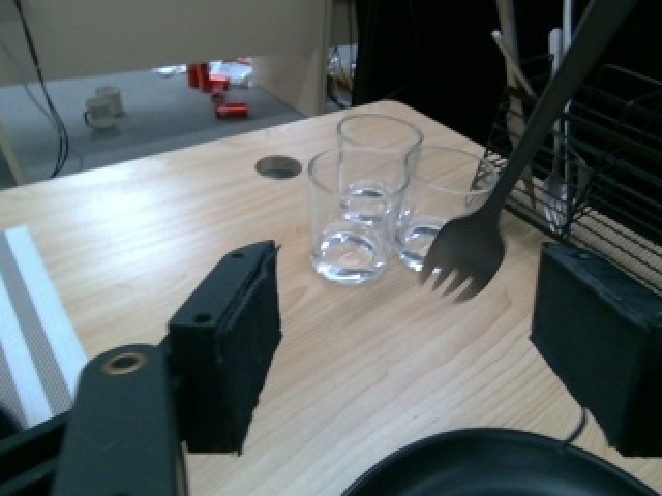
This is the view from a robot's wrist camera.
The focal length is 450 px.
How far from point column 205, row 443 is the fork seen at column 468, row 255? 0.110 m
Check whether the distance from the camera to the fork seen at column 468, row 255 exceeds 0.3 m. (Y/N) N
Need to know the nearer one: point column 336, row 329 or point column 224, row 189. point column 336, row 329
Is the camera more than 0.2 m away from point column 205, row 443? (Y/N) N
